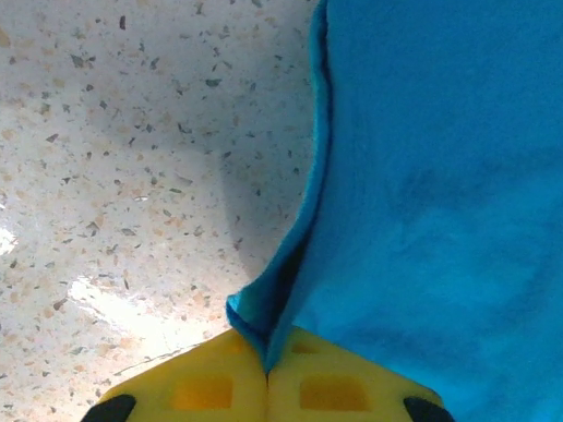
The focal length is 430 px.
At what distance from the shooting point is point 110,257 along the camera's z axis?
128mm

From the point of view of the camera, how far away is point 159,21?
0.112 m

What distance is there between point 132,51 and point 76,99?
20 millimetres

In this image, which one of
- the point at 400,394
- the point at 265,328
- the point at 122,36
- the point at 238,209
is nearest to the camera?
the point at 400,394

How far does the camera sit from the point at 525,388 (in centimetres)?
19.1

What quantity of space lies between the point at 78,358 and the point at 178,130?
8.1 cm

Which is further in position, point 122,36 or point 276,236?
point 276,236

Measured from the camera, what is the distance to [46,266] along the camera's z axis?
0.123 m

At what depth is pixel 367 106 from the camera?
0.134 meters

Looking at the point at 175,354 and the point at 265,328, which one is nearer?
the point at 265,328

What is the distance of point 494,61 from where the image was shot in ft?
0.464

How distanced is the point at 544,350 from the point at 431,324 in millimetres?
61

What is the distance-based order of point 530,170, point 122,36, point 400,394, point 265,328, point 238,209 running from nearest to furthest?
point 400,394, point 265,328, point 122,36, point 238,209, point 530,170

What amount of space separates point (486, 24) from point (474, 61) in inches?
0.46

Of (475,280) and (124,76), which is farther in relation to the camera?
(475,280)

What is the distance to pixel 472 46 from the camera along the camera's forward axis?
0.452 ft

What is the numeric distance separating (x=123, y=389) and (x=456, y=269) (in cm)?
13.1

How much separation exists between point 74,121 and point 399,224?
0.354ft

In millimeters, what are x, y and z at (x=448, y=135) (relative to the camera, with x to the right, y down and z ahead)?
(57, -26, 145)

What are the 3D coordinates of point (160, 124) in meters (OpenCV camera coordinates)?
(-0.035, -0.025, 0.120)

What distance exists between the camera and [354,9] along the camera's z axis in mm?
124

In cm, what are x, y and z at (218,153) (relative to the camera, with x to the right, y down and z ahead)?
(-1.9, -1.7, 12.7)

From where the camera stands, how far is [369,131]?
137 mm
